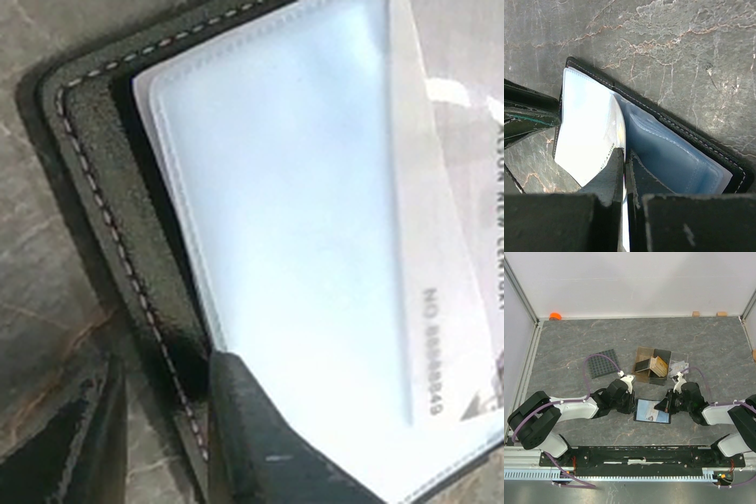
the surface at (106,135) vs the surface at (333,323) farther: surface at (333,323)
the surface at (180,83) range from camera (centimeters): 14.3
the surface at (180,83) → the surface at (236,212) length (centimeters): 2.3
line length the surface at (357,38) to the surface at (333,323) (centimeters): 4.9
sensor-to-surface at (236,212) distance (centimeters): 15.2
distance camera to the surface at (65,336) (centimeters): 14.6
